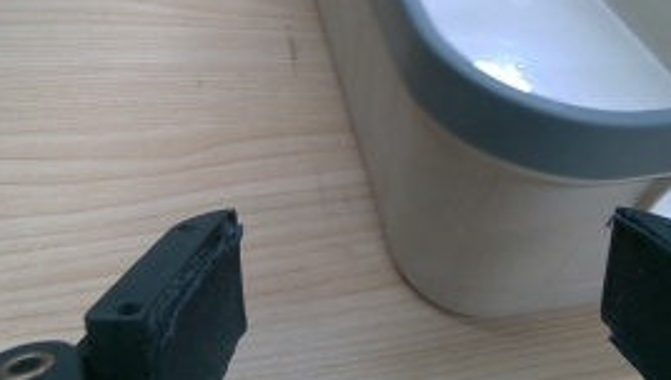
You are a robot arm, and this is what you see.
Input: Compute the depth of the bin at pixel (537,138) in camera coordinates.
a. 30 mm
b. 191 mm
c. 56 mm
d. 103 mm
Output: d. 103 mm
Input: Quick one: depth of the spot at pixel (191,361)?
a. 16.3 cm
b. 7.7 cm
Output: b. 7.7 cm
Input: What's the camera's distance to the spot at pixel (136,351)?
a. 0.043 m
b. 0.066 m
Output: b. 0.066 m
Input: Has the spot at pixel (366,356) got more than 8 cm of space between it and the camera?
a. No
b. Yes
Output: b. Yes
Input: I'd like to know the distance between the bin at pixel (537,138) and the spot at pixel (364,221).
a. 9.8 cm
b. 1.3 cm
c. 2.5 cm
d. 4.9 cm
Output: a. 9.8 cm
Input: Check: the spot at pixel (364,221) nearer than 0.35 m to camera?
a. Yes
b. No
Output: a. Yes
